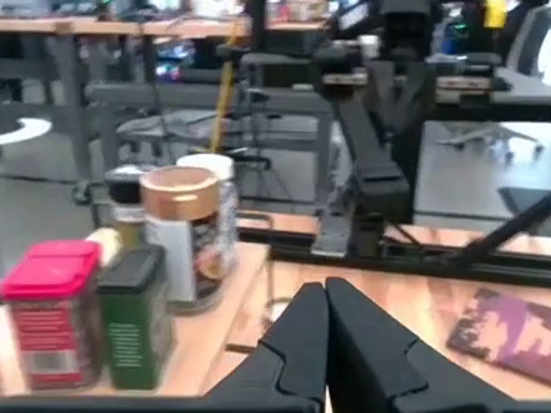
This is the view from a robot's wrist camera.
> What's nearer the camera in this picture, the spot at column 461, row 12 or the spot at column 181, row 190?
the spot at column 181, row 190
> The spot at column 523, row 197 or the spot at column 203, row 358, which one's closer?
the spot at column 203, row 358
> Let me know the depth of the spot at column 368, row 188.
0.662 m
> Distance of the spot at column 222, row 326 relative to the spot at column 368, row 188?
0.347 m
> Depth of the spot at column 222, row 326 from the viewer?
0.385 m
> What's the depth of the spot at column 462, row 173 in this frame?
3.417 m
